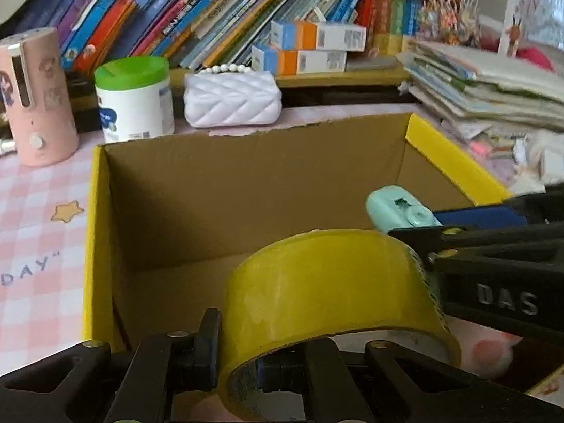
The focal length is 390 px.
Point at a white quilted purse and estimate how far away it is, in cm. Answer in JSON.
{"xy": [232, 97], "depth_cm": 46.9}
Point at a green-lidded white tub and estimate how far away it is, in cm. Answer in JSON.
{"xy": [135, 100], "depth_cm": 41.4}
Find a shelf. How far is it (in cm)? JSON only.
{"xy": [323, 79], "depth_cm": 57.7}
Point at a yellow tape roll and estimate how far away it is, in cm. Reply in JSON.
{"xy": [323, 291], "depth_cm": 10.9}
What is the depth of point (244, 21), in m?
0.544
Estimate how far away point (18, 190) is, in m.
0.402
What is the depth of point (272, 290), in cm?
11.7
